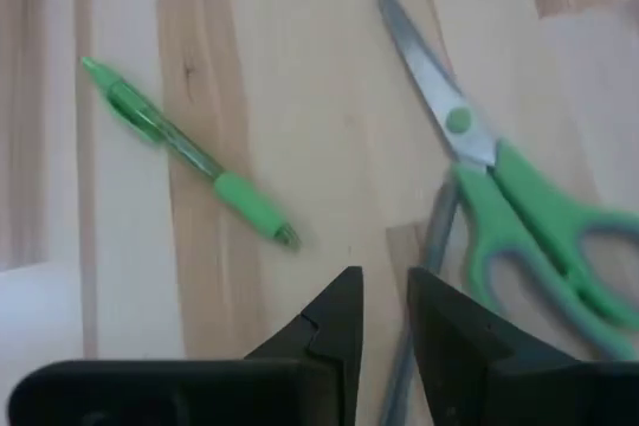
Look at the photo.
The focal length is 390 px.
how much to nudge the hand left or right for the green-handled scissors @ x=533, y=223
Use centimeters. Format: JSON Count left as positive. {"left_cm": -6.1}
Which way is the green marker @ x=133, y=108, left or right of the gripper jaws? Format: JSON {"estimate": "left"}
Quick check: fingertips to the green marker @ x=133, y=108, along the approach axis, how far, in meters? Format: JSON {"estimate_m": 0.083}
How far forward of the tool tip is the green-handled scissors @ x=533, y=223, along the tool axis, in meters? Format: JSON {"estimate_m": 0.043}
